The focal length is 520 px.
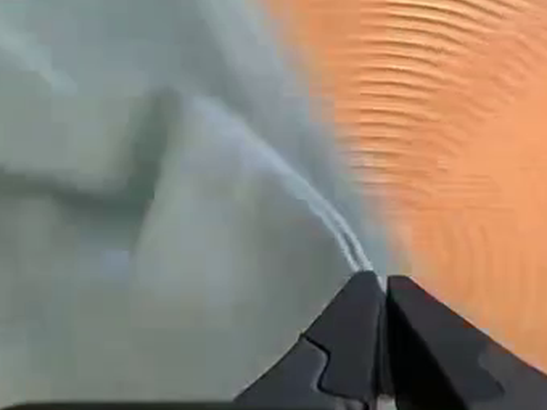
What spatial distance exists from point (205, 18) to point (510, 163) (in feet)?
0.415

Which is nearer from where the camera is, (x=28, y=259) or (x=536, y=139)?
(x=536, y=139)

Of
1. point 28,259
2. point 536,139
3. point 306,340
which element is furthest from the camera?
point 28,259

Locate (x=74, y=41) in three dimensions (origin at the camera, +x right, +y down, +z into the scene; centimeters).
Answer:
(-7.9, -6.6, 21.9)

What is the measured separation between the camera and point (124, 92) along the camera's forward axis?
0.208 meters

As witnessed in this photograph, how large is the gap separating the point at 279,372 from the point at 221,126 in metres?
0.139

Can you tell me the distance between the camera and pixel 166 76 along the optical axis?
20.6 cm

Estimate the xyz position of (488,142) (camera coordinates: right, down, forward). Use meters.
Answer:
(0.074, -0.022, 0.172)

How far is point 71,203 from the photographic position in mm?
207

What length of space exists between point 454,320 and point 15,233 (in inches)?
7.21

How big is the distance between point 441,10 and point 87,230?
0.155m

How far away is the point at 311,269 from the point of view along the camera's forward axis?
175 mm

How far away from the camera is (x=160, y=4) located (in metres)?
0.211

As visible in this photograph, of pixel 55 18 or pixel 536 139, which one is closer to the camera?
pixel 536 139

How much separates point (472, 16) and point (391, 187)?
0.069 m

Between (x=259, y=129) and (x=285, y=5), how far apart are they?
0.163 feet

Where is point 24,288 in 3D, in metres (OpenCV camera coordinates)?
(-0.092, 0.032, 0.206)

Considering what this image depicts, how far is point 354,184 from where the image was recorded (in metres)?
0.181

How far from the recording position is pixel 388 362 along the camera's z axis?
9.1 cm

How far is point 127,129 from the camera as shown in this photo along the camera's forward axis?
0.204 m

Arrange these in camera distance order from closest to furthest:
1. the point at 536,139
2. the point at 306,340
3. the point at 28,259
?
1. the point at 306,340
2. the point at 536,139
3. the point at 28,259

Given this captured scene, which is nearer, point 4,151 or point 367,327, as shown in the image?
point 367,327

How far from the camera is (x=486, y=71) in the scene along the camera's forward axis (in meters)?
0.176
